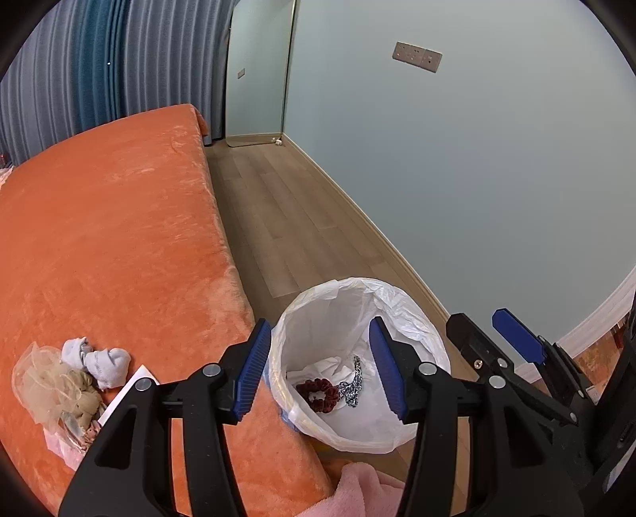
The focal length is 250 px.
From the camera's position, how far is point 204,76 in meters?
1.265

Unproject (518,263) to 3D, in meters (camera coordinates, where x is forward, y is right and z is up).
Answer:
(0.626, 0.675, -0.014)

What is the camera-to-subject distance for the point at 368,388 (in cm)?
46.5

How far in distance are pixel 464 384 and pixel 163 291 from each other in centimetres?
39.3

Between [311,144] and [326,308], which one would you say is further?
[311,144]

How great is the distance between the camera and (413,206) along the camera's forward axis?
0.993 metres

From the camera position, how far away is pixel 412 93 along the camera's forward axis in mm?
788

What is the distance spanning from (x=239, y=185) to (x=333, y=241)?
0.679m

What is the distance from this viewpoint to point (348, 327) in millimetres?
436

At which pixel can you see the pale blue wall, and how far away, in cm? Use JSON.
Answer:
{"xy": [477, 158], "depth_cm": 66.6}

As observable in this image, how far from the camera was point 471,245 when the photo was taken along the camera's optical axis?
786mm

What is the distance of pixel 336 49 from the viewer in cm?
103.8

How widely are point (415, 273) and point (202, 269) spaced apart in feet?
3.117

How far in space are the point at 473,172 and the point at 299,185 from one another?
1.042 m

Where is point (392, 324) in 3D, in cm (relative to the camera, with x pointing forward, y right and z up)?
(37.0, 11.8, -10.5)

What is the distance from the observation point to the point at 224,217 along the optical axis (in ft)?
3.834

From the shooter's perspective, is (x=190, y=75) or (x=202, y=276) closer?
(x=202, y=276)

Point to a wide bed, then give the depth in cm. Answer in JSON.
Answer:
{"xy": [111, 222], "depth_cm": 39.4}

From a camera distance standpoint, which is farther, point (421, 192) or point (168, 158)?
point (421, 192)
